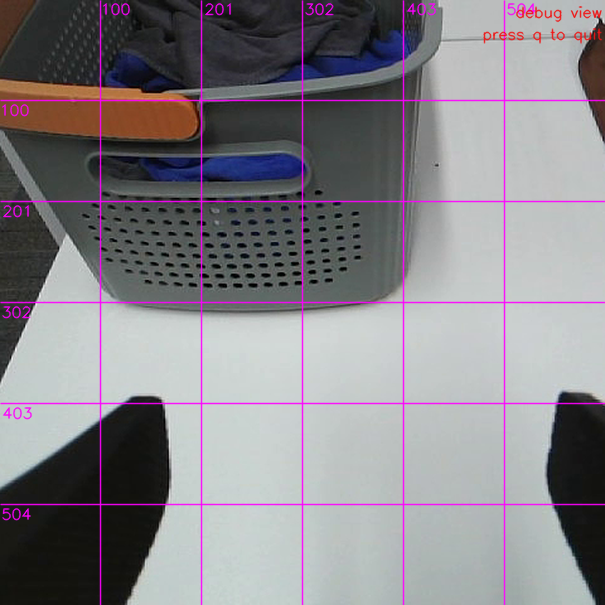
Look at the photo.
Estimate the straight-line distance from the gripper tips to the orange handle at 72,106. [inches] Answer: 10.0
